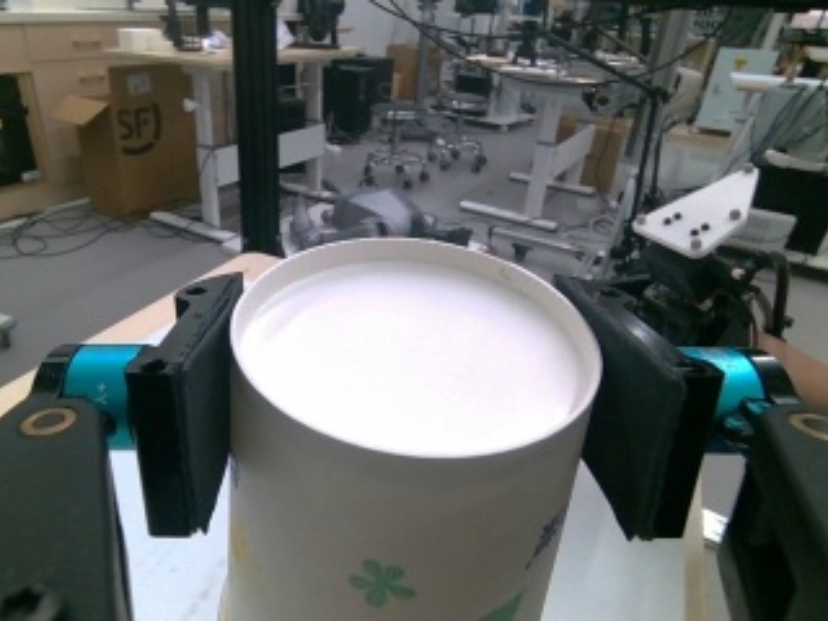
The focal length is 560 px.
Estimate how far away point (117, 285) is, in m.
2.041
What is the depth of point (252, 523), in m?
0.089
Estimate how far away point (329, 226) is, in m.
2.326
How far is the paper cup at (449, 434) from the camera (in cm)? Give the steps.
Physical span ≈ 5.0 cm
Opposite edges: (233, 428), (580, 438)
Apparent span = √((580 − 233)² + (438 − 428)²) = 347 px
Depth = focal length × physical span / apparent span = 560 × 5.0 / 347 = 8.1 cm
